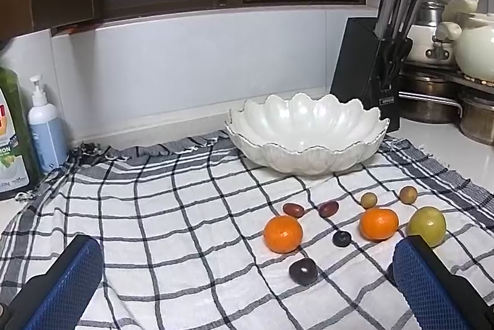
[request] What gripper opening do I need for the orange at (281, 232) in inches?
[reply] About 1.7 inches.
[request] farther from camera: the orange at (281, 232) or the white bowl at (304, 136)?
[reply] the white bowl
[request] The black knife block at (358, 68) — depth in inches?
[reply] Estimated at 26.6 inches.
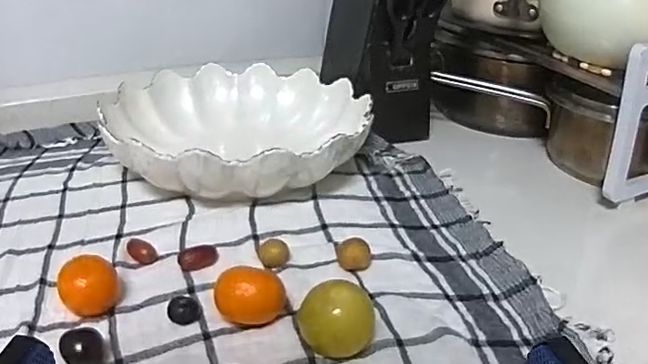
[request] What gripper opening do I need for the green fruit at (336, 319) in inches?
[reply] About 1.9 inches.
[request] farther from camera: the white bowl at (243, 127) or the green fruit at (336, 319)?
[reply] the white bowl
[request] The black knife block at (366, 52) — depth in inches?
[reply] Estimated at 24.5 inches.
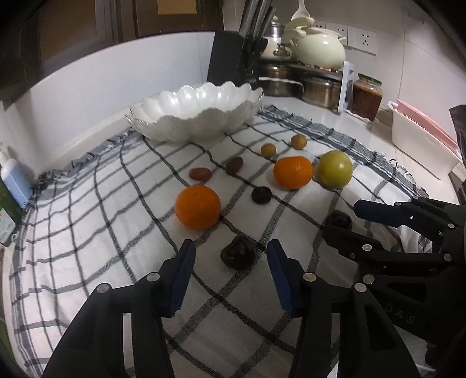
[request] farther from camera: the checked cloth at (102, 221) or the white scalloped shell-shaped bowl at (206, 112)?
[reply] the white scalloped shell-shaped bowl
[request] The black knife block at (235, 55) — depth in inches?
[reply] Estimated at 13.6 inches.
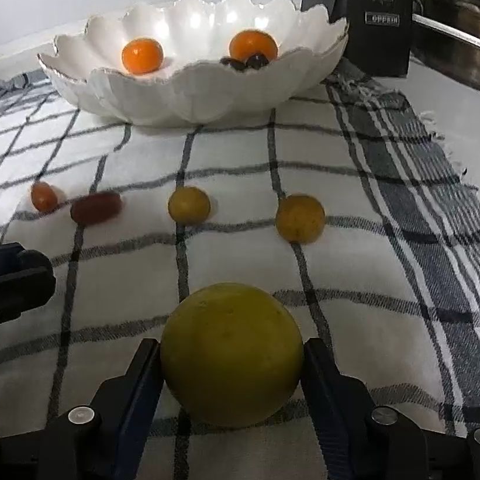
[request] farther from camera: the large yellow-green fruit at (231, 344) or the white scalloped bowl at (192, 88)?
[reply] the white scalloped bowl
